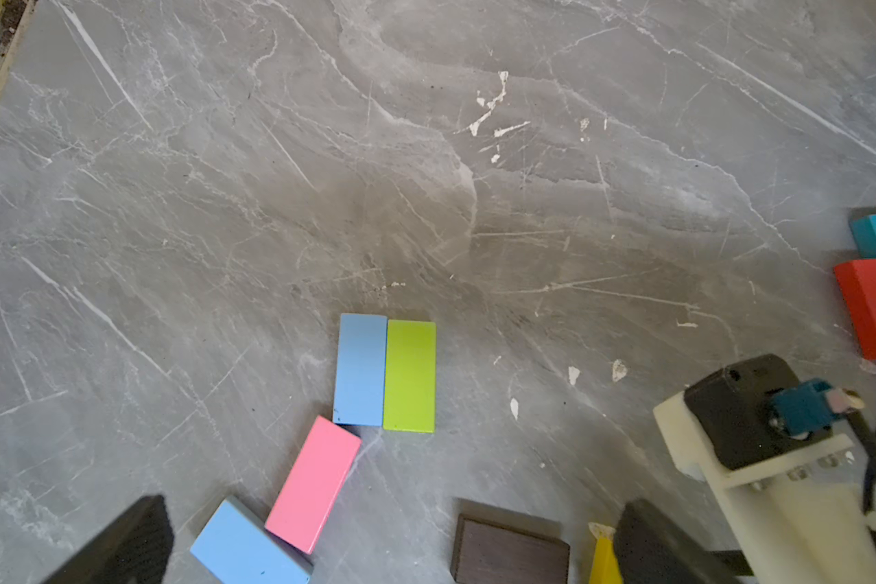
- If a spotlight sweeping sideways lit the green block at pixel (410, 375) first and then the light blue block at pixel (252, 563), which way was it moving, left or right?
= left
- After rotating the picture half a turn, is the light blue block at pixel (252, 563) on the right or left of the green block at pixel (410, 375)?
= right
